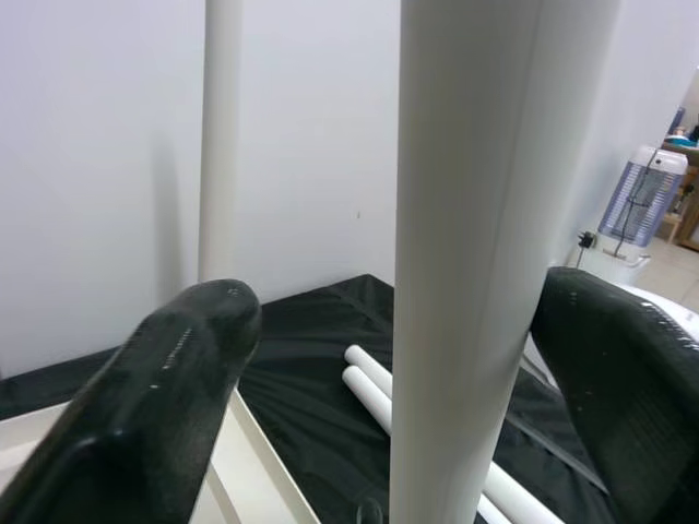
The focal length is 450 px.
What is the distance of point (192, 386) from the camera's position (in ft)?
0.218

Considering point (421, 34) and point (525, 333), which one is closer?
point (421, 34)

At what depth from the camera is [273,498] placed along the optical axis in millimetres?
361

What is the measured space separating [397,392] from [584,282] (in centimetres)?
4.5

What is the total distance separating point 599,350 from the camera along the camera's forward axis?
74 mm

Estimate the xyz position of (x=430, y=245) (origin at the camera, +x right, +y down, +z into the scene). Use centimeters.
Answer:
(1.3, -0.3, 7.5)

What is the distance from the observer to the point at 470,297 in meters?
0.076

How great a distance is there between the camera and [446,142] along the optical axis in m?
0.067

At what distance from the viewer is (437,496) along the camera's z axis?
4.06 inches

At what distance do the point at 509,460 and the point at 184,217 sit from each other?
46.6 cm

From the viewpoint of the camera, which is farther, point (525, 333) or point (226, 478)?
point (226, 478)

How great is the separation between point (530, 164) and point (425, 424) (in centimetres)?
5.8

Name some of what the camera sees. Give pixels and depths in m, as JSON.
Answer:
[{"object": "leg", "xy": [481, 217], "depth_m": 0.070}]

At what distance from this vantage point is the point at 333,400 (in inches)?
19.52

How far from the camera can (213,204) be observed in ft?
1.428

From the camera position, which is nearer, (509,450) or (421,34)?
(421,34)

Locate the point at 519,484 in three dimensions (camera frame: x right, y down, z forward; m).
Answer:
(0.162, 0.218, 0.431)
